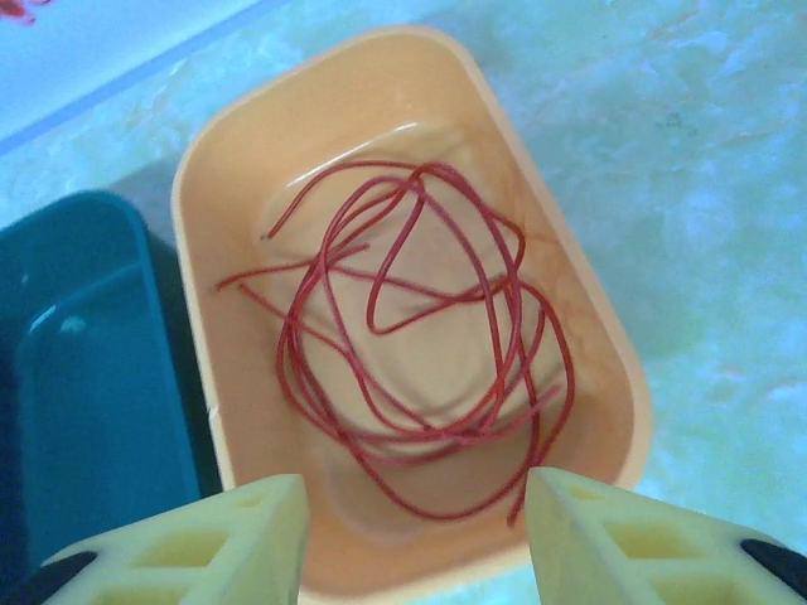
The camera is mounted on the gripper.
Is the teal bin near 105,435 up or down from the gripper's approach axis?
The gripper should go down.
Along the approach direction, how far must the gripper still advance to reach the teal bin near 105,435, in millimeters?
Something like 163 millimeters.
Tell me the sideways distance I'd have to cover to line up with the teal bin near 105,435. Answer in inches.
7 inches left.
